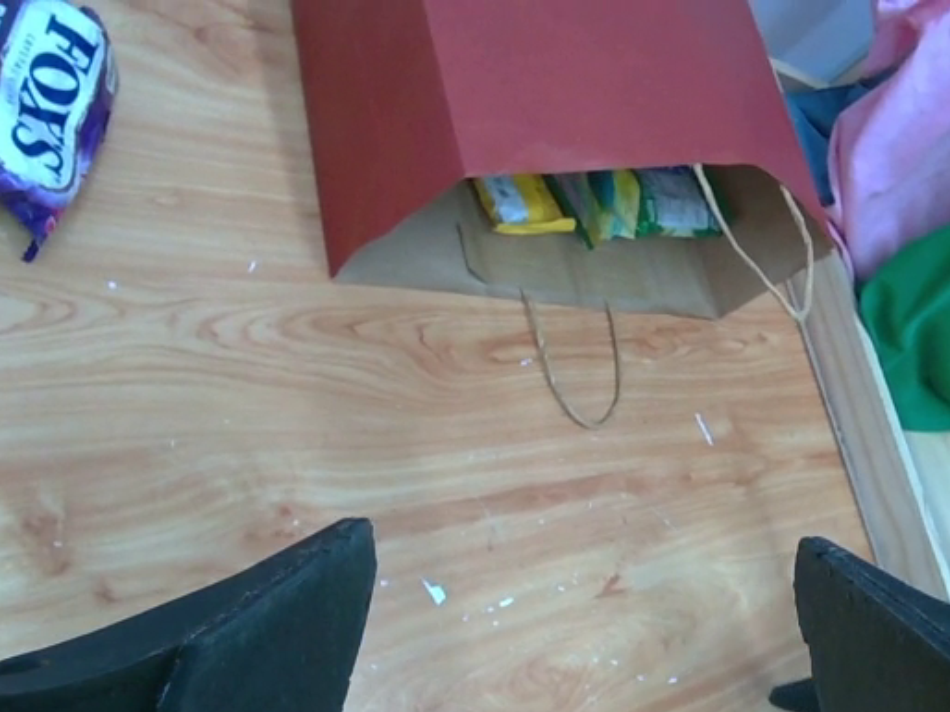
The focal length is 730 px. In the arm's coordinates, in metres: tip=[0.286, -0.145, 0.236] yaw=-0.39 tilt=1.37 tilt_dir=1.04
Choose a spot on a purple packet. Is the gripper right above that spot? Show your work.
Purple packet: pixel (48, 69)
Where the gripper would land: (284, 671)
Offset right in the picture ≈ -0.155 m
Offset up in the picture ≈ 0.223 m
Picture right, in the arm's axes = (cos(yaw), sin(yaw)) = (cos(-0.39), sin(-0.39)) = (0.925, -0.380)
Picture up, in the arm's axes = (-sin(yaw), cos(yaw)) = (0.380, 0.925)
Move = offset right × picture right + offset up × picture up = -0.155 × (0.925, -0.380) + 0.223 × (0.380, 0.925) = (-0.059, 0.265) m
Target = tip + move = (0.286, -0.145) + (-0.059, 0.265) = (0.227, 0.120) m
Length of the move = √((-0.059)² + 0.265²) = 0.271 m
Lined up (within 0.02 m)? 0.271 ≥ 0.02, so no
